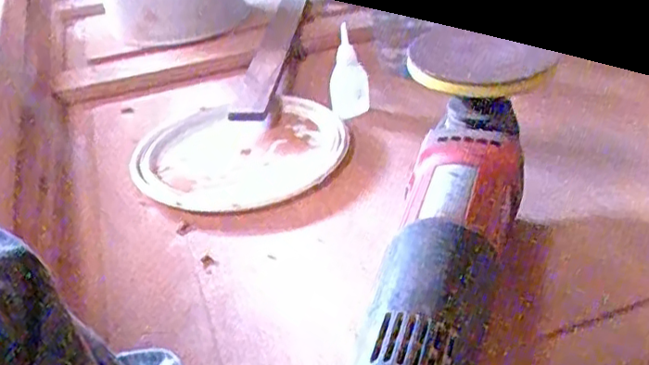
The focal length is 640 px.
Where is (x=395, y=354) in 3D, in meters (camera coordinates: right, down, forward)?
(0.030, 0.074, 0.274)

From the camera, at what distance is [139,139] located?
0.58m

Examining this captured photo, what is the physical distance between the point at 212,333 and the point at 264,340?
0.03 m

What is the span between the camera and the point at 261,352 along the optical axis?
358mm

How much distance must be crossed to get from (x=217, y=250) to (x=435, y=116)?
18.0 centimetres

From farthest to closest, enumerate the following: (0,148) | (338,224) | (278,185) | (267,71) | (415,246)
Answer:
(267,71) → (0,148) → (278,185) → (338,224) → (415,246)

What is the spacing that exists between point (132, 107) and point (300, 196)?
0.24m

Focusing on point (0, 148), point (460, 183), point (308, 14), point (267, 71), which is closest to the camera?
point (460, 183)

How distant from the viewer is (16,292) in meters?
0.22

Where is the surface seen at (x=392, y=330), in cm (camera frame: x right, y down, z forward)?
(3.0, 6.5, 28.2)

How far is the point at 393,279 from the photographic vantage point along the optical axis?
1.039 ft

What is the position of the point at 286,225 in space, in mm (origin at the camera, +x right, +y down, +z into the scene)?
(-27, 31, 456)

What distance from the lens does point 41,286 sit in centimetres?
22.3

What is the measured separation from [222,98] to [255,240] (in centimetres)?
21.6

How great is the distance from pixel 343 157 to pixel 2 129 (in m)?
0.31

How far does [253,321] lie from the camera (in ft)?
1.24

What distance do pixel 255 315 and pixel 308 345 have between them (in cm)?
4.0

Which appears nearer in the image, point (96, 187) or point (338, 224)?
point (338, 224)

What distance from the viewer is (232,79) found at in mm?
648

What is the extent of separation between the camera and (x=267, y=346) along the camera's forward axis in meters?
0.36

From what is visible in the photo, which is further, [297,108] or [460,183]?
[297,108]

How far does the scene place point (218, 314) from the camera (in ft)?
1.26
